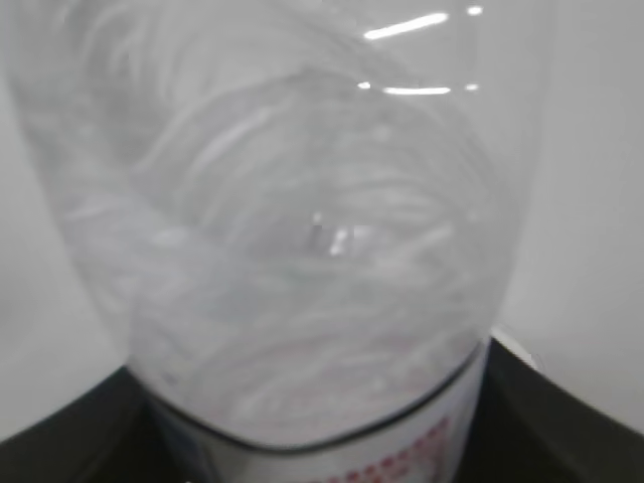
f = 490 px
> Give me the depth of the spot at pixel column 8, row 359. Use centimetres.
23.5 cm
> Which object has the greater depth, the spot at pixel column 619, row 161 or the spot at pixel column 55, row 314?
the spot at pixel column 619, row 161
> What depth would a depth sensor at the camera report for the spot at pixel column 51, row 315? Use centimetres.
26.2 cm
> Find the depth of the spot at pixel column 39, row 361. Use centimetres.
24.2 cm
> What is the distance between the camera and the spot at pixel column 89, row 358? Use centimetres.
25.6 cm
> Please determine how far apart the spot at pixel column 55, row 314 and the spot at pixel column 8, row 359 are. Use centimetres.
3.3 cm
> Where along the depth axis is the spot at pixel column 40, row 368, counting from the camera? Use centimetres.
24.0 cm
